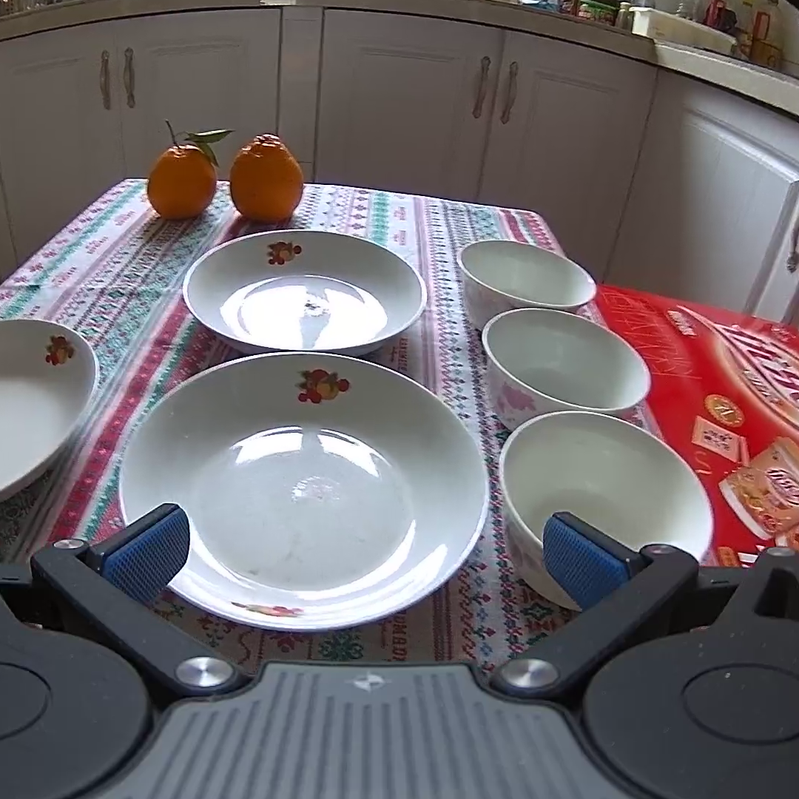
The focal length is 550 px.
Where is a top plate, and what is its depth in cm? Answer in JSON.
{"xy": [298, 290], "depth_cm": 45.0}
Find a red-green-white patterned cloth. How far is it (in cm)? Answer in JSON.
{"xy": [109, 273], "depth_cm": 45.9}
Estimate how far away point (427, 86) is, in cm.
104.0
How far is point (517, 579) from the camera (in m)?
0.255
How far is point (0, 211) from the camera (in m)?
1.165
